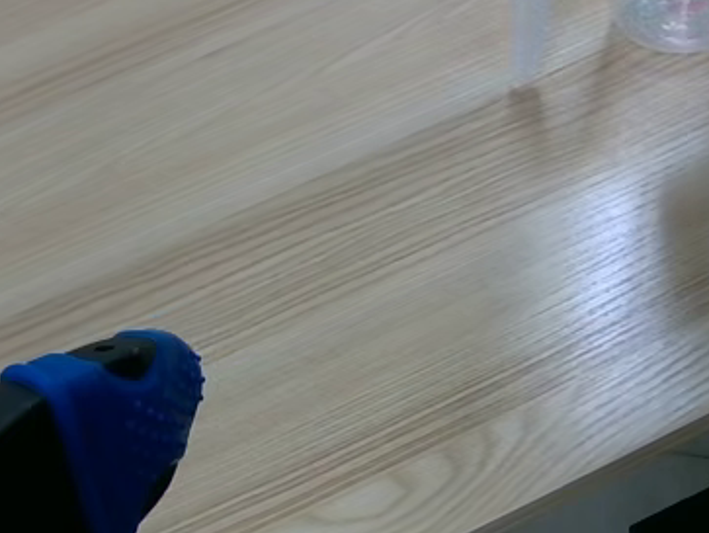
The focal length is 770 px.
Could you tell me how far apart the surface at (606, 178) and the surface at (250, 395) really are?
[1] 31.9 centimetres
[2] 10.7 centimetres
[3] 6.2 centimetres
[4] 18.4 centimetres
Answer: [4]
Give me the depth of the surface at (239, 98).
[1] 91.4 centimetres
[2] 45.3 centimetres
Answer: [2]
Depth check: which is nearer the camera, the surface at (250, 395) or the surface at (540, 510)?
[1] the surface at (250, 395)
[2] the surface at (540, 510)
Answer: [2]
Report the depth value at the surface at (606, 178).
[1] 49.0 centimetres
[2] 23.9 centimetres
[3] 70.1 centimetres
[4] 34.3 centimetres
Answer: [4]
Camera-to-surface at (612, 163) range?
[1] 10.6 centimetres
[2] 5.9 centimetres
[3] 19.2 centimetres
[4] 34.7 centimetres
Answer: [4]
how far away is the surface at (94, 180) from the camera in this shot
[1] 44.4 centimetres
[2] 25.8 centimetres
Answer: [1]
